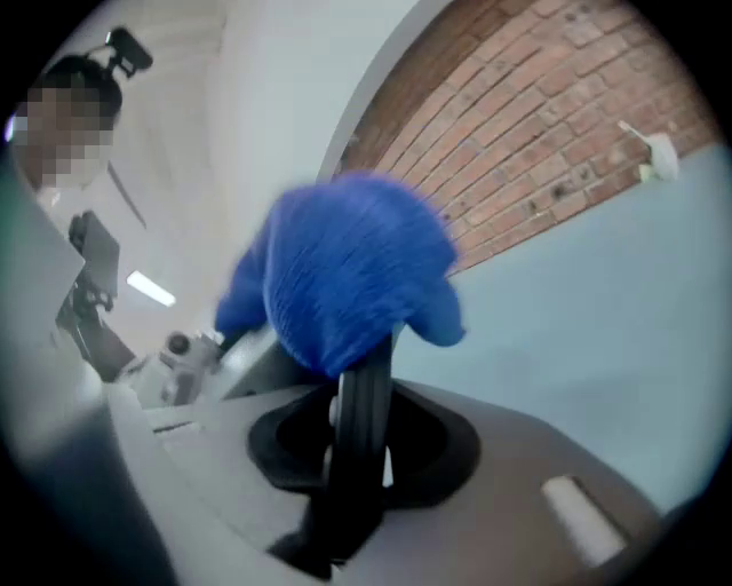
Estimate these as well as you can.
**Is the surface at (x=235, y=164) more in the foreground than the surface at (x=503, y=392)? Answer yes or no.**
no

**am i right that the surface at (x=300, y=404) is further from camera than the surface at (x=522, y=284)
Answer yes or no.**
no

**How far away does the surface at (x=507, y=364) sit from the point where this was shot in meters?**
0.217

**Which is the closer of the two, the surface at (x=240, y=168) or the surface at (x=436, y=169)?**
surface at (x=436, y=169)

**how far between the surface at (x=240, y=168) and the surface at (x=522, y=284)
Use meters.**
1.649

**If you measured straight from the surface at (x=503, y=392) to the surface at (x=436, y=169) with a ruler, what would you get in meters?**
0.609

